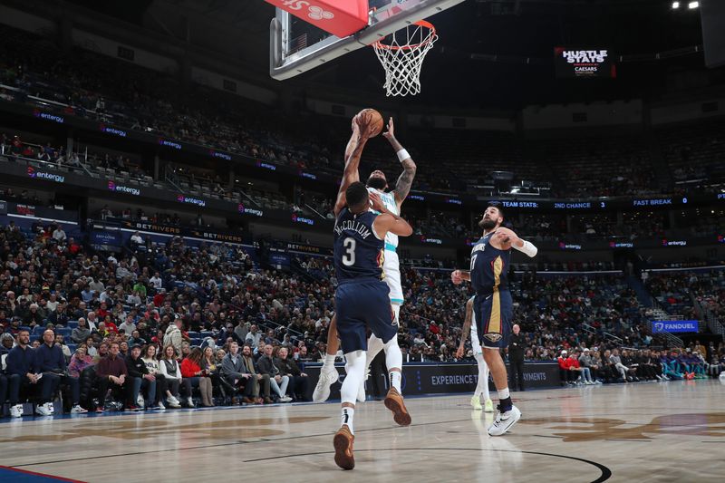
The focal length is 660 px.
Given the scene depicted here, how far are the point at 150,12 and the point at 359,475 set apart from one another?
37.3 meters

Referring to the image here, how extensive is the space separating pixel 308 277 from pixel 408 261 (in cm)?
921

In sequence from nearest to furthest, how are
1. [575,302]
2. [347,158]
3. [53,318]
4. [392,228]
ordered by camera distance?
[392,228] → [347,158] → [53,318] → [575,302]

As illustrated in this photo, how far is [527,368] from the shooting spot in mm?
21266

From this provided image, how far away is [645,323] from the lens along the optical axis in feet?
123

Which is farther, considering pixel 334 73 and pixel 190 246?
pixel 334 73

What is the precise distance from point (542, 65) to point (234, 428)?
1520 inches

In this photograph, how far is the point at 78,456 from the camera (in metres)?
4.90

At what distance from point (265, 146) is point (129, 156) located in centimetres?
731

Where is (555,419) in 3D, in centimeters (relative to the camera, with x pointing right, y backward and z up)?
(226, -770, -208)

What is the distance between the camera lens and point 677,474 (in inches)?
139

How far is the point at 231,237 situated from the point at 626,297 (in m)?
24.0

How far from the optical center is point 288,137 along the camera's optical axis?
38875mm

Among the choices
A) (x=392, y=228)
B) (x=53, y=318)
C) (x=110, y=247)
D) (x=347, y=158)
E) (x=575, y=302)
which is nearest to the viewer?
(x=392, y=228)

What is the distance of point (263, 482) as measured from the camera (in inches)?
143

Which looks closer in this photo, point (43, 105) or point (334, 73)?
point (43, 105)

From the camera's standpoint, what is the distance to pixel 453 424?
7.36 m

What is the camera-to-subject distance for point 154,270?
2433 cm

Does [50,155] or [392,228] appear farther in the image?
[50,155]

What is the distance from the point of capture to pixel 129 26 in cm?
3466

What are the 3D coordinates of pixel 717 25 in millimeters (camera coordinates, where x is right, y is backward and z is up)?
(2400, -4449, 1459)

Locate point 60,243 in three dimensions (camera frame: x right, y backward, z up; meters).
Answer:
(-10.55, -22.95, -0.06)

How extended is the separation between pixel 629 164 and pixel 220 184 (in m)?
27.6
